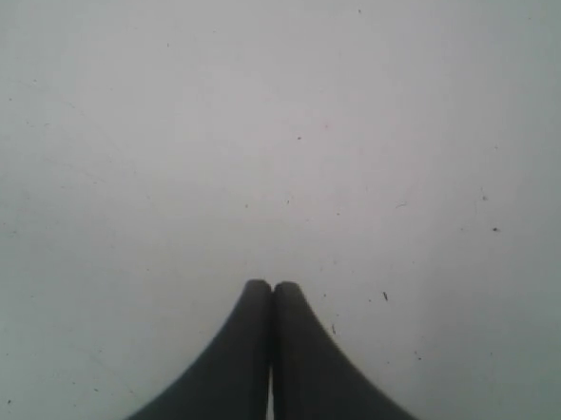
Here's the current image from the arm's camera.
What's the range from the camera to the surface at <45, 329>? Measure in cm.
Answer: It's about 24.8 centimeters away.
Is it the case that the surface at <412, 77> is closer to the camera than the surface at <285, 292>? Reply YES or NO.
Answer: NO.
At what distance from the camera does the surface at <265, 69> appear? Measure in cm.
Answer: It's about 28.4 centimeters away.
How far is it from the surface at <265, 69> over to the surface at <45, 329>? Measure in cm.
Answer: I'd say 19.0 centimeters.
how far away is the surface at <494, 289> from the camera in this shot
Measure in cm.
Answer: Close to 26.5 centimeters.
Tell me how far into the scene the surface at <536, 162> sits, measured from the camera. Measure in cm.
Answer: The depth is 28.2 centimeters.
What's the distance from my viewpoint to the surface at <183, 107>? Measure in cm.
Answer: 27.6 centimeters, roughly.
